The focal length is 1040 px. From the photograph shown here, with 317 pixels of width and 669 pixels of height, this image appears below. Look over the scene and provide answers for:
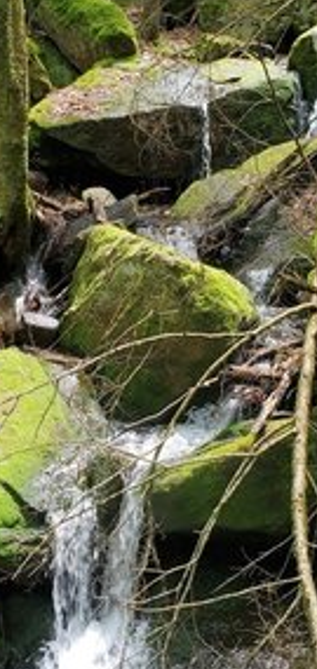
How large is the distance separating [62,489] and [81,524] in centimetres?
40

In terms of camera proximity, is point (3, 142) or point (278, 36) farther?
point (278, 36)

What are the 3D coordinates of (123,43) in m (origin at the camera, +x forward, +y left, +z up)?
(12.94, 0.44, 3.59)

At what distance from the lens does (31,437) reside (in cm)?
709

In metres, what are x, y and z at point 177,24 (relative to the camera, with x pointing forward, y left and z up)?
(15.82, -0.28, 4.66)

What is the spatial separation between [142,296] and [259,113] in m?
4.37

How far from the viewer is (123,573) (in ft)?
22.6

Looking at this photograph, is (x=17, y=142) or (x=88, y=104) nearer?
(x=17, y=142)

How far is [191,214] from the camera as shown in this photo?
10.3 meters

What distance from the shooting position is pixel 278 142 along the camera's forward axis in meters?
11.6

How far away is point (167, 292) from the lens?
7.89 m

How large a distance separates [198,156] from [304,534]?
8.69 metres

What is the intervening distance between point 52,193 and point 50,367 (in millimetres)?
3781

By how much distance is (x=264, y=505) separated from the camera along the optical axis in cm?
647

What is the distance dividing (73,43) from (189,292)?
649cm

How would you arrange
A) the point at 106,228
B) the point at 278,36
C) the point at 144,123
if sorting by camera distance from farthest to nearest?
the point at 278,36
the point at 144,123
the point at 106,228

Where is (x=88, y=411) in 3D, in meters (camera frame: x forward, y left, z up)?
(7.46, 0.51, -0.56)

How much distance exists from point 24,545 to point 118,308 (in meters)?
2.48

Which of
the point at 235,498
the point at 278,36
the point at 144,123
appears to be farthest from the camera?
the point at 278,36

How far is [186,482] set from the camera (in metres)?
6.62

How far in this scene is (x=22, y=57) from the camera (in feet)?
29.9

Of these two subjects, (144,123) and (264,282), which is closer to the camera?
(264,282)

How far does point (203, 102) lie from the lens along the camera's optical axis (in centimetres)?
1141
